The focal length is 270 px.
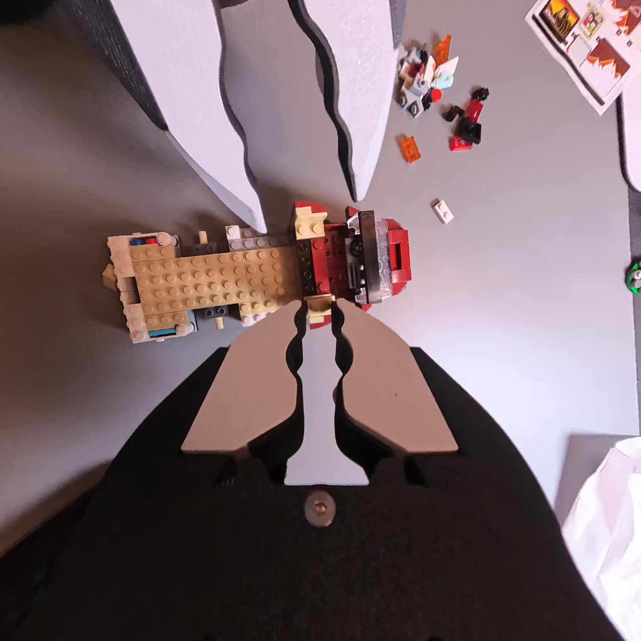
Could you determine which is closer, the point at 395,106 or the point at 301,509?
the point at 301,509

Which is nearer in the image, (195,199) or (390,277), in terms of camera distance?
(390,277)

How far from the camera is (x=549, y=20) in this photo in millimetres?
202

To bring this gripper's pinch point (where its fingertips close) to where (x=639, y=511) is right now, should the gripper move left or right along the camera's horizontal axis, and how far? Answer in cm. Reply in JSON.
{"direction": "right", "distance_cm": 29.0}

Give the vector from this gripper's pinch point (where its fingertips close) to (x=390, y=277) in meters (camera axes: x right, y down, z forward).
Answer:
(0.041, -0.016, 0.012)

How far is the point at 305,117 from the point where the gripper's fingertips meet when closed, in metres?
0.136

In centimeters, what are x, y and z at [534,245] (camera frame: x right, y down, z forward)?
(18.0, -6.3, 22.6)

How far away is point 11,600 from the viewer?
0.173 meters

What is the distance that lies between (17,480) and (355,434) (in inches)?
10.06

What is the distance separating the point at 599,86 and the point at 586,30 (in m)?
0.041

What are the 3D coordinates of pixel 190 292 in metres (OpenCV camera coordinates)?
(-0.080, -0.017, 0.166)

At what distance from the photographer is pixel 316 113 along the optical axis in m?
0.184

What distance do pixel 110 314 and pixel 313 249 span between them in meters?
0.144

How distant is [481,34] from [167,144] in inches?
9.29

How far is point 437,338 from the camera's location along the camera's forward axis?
8.76 inches

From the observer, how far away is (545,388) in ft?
0.813

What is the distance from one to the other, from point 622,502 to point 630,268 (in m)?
0.212

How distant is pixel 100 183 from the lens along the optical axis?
16.8cm

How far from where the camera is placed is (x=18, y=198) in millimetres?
162

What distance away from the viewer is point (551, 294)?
9.25 inches

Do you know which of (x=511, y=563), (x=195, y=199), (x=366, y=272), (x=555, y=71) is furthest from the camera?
(x=555, y=71)

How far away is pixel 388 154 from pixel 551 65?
149mm

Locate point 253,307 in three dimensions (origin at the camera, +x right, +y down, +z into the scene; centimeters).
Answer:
(-4.3, -0.9, 17.4)

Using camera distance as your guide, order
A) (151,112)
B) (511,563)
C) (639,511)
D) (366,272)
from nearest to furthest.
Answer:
1. (511,563)
2. (151,112)
3. (366,272)
4. (639,511)

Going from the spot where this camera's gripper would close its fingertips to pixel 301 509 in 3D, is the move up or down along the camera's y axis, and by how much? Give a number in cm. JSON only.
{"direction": "down", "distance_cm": 4.3}

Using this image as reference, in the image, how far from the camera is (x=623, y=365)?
259 mm

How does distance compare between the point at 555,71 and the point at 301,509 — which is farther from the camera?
the point at 555,71
